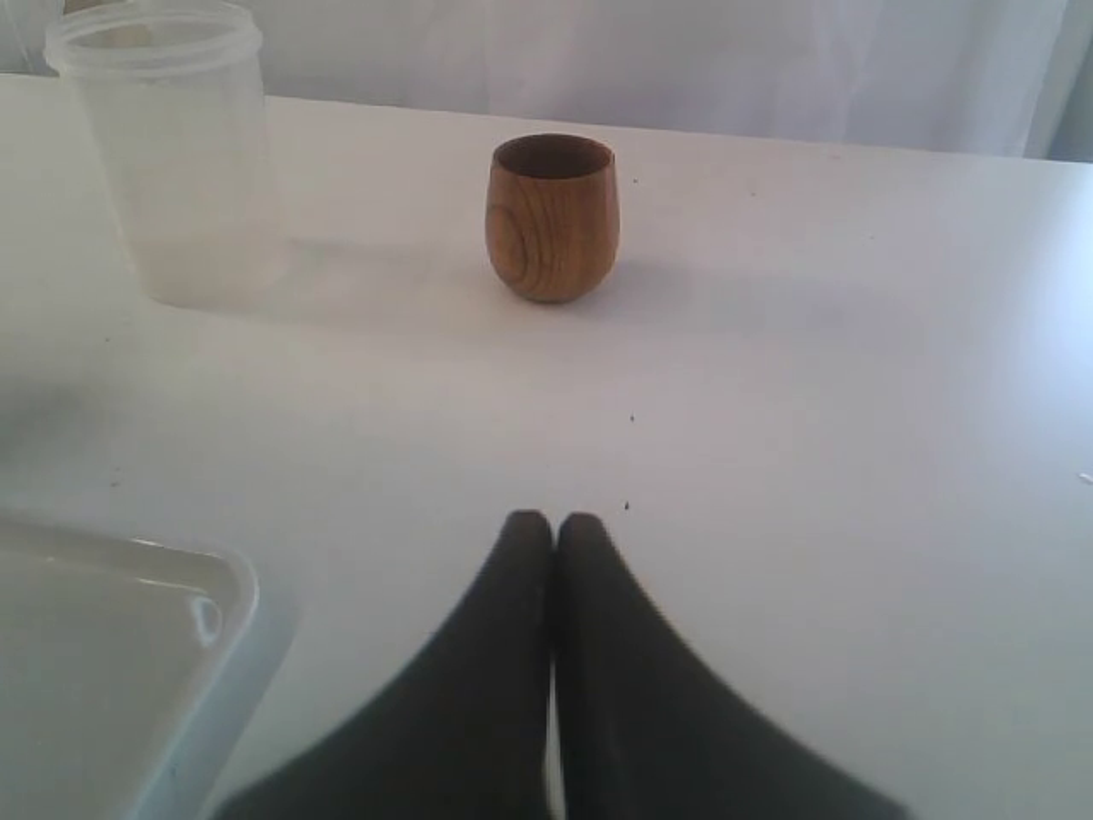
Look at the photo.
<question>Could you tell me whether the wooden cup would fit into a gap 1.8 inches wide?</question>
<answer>No.</answer>
